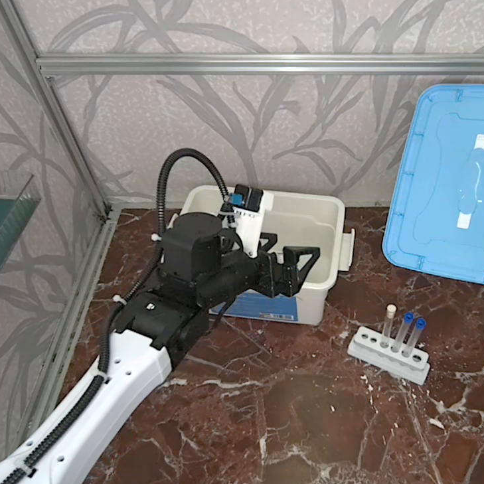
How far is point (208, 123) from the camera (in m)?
1.103
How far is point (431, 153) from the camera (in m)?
0.863
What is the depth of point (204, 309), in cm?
57.0
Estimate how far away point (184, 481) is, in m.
0.831
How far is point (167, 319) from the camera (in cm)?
53.9
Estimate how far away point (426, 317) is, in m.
1.045
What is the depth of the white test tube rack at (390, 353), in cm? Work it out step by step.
Real size ≈ 16.5 cm
Edge pixels: (349, 336), (430, 370)
Size in the image = sqrt((430 - 349)^2 + (370 - 336)^2) = 88 px
Focal length ≈ 490 px
Depth = focal length * real size / size in the image = 490 * 16.5 / 88 = 91.9 cm
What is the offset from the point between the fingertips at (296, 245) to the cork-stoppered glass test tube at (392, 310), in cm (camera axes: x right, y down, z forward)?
16.6, 11.4, 12.0
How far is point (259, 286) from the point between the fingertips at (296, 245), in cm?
10.5
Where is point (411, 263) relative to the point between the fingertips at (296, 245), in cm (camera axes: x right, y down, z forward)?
19.2, 3.1, 7.9
